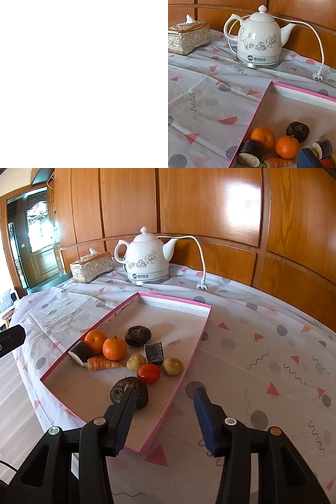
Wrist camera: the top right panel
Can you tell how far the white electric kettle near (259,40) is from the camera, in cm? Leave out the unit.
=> 49.2
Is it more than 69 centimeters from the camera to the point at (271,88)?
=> no
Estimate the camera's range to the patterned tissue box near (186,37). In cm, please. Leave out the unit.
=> 55.9
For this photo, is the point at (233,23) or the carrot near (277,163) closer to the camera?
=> carrot near (277,163)
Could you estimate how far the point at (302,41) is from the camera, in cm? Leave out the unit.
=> 59.4
